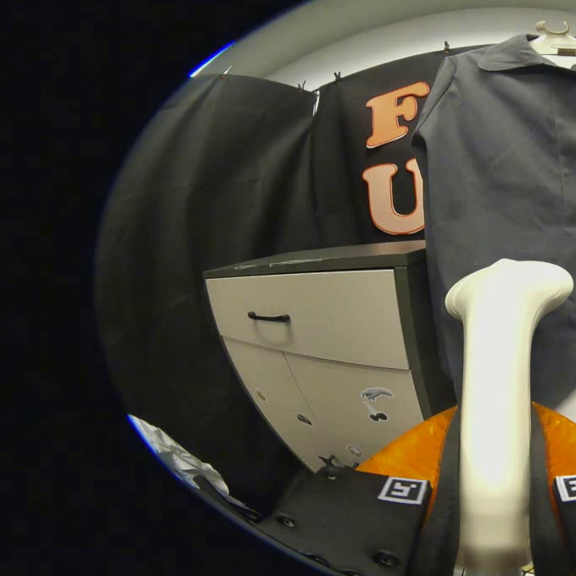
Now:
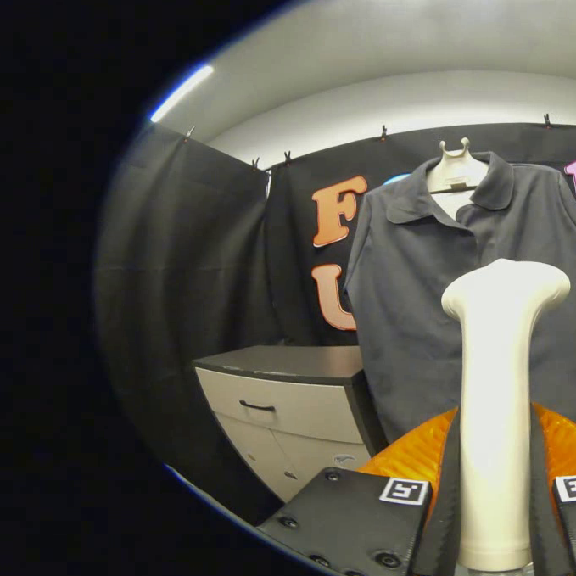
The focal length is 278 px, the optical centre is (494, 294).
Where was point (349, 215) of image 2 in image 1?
[409, 115]
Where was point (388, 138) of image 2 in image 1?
[454, 49]
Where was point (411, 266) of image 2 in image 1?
[515, 109]
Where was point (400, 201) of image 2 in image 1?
[496, 56]
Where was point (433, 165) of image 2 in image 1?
[531, 37]
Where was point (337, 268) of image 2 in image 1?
[392, 167]
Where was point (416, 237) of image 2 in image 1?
[521, 84]
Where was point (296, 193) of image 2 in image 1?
[348, 103]
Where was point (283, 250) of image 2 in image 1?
[331, 159]
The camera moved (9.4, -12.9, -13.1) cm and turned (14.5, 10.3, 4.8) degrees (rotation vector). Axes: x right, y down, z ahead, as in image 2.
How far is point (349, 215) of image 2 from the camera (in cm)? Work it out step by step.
Match in image 1: (409, 115)
Lens distortion: too large to triangulate
Depth ≈ 106.1 cm
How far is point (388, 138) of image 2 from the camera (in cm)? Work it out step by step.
Match in image 1: (454, 49)
Lens distortion: too large to triangulate
Depth ≈ 108.3 cm
